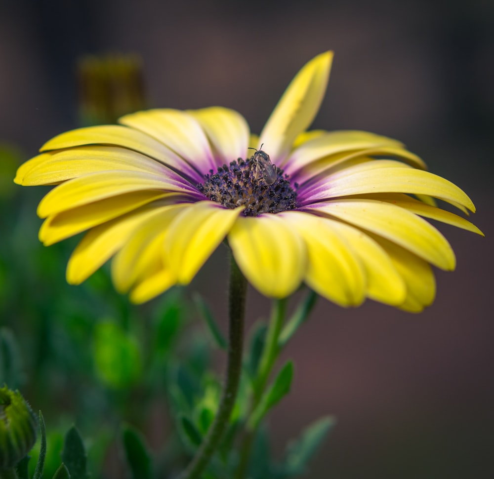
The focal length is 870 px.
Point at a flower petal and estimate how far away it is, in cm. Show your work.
Position in the image: (385, 183)
Opposite edges: (301, 192), (465, 194)
Size in pixels = sqrt((465 - 301)^2 + (194 - 192)^2) = 164 px
Real size ≈ 2.2 cm
Distance from the camera = focal length * real size / size in pixels = 870 * 2.2 / 164 = 11.7 cm
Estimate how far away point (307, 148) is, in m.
0.136
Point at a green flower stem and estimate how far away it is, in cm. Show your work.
Position in the image: (263, 377)
Opposite edges: (238, 478), (284, 299)
Size in pixels = sqrt((284 - 238)^2 + (478 - 299)^2) = 185 px
Real size ≈ 2.7 cm
Distance from the camera = focal length * real size / size in pixels = 870 * 2.7 / 185 = 12.7 cm
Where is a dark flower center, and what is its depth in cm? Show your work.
Position in the image: (249, 188)
Opposite edges: (198, 184), (296, 197)
Size in pixels = sqrt((296 - 198)^2 + (197 - 184)^2) = 99 px
Real size ≈ 1.5 cm
Distance from the camera = focal length * real size / size in pixels = 870 * 1.5 / 99 = 13.2 cm
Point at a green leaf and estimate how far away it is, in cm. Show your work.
Position in the image: (273, 394)
Opposite edges: (249, 427), (293, 363)
Size in pixels = sqrt((293 - 249)^2 + (427 - 363)^2) = 78 px
Real size ≈ 1.1 cm
Distance from the camera = focal length * real size / size in pixels = 870 * 1.1 / 78 = 12.3 cm
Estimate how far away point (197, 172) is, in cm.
13.8
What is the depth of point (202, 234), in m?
0.099
